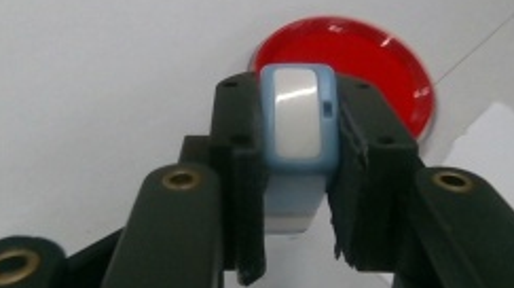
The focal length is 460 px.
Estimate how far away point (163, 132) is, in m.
0.18
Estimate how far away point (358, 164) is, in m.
0.09
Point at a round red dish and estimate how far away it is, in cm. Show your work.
Position in the image: (333, 41)
Opposite edges: (275, 32), (431, 97)
Span in the image = √((431 - 275)² + (97 - 32)²) = 169 px
True span ≈ 7.0 cm
Depth = focal length · true span / span in the image = 460 · 7.0 / 169 = 19.1 cm
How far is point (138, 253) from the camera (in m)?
0.06
